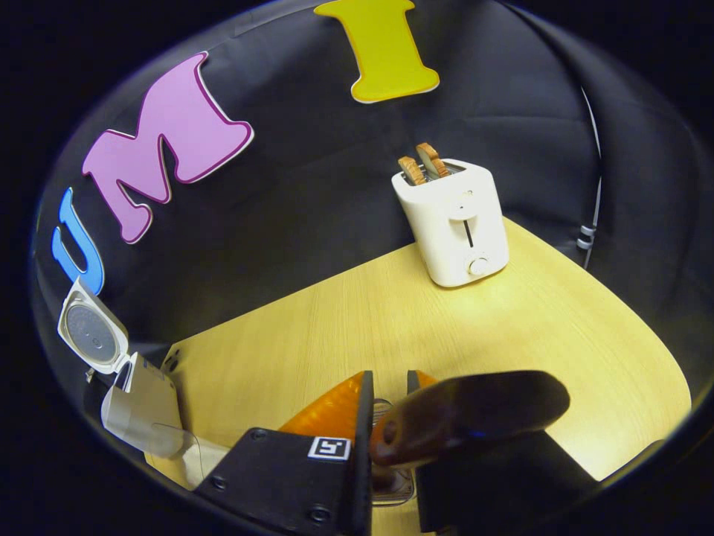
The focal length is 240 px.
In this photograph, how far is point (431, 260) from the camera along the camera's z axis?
0.31m

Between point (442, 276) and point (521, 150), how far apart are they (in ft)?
1.07

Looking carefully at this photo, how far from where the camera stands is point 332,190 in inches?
15.33

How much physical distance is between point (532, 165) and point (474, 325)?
37.0 cm

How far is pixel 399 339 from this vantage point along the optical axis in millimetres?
297

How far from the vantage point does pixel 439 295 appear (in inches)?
12.94

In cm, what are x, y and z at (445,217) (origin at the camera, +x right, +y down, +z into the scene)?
(10.1, -6.7, 25.7)

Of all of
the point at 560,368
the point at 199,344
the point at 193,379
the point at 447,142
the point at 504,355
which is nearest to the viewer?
the point at 560,368

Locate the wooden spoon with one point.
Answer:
(468,418)

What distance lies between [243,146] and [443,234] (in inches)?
12.64

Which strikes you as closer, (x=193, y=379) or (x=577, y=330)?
(x=577, y=330)

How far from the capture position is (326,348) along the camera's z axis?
0.34 m

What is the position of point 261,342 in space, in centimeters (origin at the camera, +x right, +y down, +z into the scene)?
(-19.4, 16.6, 43.0)

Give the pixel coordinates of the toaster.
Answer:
(453,223)

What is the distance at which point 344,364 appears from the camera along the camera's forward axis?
0.30 meters

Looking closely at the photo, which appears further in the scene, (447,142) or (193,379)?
(193,379)

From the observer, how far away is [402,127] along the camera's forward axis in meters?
0.34

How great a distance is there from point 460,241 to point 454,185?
7.8cm

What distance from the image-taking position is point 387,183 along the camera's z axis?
0.40m
